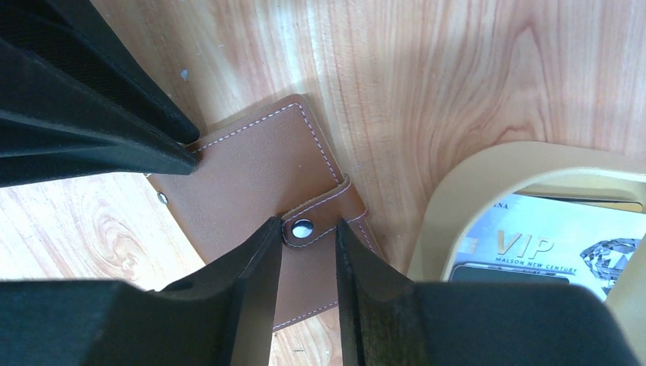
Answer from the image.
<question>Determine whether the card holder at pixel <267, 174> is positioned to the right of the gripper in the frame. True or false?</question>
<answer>False.</answer>
